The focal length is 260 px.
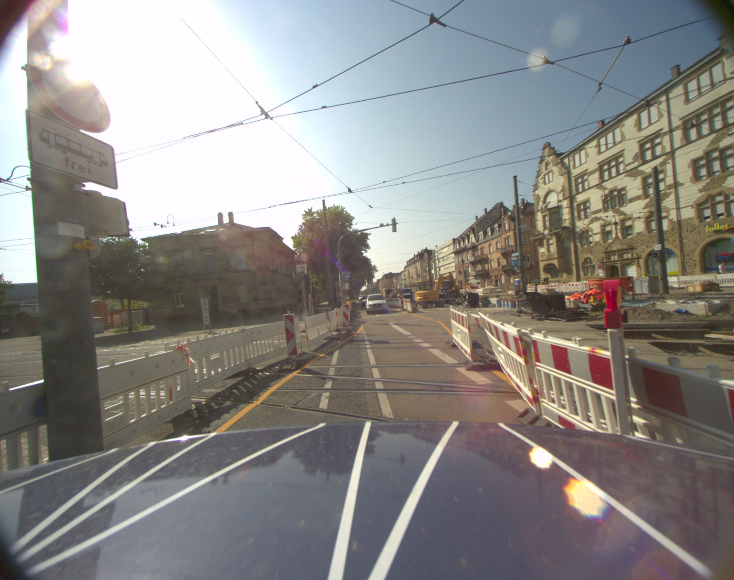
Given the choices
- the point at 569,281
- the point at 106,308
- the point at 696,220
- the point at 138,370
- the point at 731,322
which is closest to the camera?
the point at 138,370

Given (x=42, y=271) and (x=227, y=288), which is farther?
(x=227, y=288)

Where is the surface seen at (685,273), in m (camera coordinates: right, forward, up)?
(29.10, 23.69, 1.79)

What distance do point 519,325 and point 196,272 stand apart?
32084mm

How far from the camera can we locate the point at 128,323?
2855cm

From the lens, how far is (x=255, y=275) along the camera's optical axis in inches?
1164

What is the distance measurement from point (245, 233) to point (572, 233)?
42027 mm

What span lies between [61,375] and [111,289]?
1027 inches

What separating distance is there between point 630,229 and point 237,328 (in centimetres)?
4050

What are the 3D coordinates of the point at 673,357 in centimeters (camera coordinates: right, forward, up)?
(687, 580, -146)

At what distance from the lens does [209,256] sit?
97.3 ft

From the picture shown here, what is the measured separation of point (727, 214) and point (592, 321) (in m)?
23.2

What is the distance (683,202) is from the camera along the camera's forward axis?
23.3m

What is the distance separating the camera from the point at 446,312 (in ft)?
71.4

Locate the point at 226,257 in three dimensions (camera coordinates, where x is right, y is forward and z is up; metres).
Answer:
(-16.32, 29.57, 4.00)

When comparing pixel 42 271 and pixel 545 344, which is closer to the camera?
pixel 42 271

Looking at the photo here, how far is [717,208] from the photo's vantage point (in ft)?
70.3

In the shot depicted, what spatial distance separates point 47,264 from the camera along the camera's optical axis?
7.14 feet

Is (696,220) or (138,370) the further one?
(696,220)

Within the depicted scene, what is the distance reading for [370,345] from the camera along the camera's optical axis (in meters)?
10.7

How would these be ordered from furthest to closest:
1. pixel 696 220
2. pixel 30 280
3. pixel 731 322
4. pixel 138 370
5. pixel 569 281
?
pixel 569 281, pixel 696 220, pixel 731 322, pixel 138 370, pixel 30 280

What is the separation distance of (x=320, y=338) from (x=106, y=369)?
7.14 metres

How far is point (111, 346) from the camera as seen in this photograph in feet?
51.6
